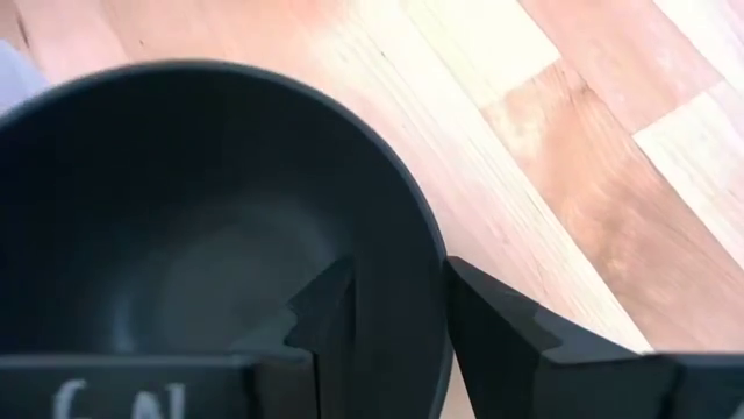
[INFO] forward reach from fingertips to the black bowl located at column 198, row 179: 2 inches.
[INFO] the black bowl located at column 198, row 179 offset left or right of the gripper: Left: 3 inches.
